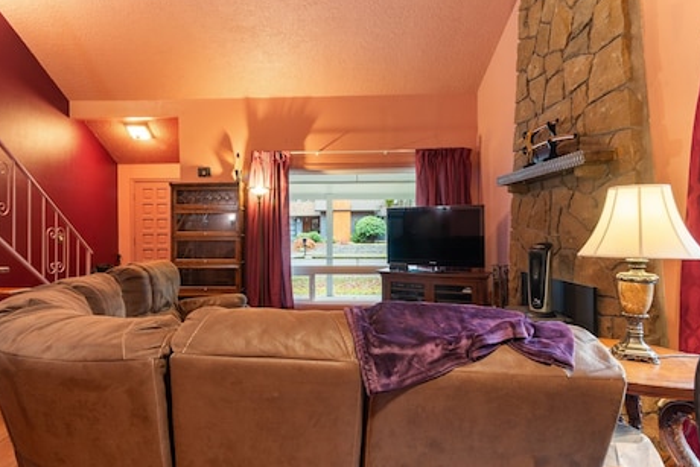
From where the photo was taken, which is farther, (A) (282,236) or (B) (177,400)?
(A) (282,236)

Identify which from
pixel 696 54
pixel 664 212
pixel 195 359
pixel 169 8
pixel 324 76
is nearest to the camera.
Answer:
pixel 195 359

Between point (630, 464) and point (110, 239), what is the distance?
5.76m

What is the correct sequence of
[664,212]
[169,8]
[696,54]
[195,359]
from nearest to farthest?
[195,359] → [664,212] → [696,54] → [169,8]

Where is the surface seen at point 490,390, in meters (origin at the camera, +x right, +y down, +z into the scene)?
(0.37, 0.42, 1.19)

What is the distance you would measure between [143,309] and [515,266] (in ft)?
10.5

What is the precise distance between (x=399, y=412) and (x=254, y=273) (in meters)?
3.97

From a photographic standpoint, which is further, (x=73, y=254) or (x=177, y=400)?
(x=73, y=254)

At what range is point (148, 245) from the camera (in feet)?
18.6

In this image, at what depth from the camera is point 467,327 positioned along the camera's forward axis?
4.09ft

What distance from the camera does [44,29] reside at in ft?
13.5

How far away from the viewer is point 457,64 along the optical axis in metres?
4.85

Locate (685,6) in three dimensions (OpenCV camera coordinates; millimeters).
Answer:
(1710, -1169, 2413)

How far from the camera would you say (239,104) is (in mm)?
5083

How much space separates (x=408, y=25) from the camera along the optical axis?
4382 millimetres

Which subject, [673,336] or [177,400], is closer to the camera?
[177,400]

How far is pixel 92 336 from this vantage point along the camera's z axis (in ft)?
3.95

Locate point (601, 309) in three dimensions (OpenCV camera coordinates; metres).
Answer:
(1.47, 0.45, 2.72)

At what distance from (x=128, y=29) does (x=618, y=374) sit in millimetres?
4864

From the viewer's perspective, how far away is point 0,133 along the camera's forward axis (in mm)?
3848

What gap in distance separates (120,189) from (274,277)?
104 inches

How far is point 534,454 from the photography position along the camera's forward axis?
4.05 feet

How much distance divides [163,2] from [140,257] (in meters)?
3.27
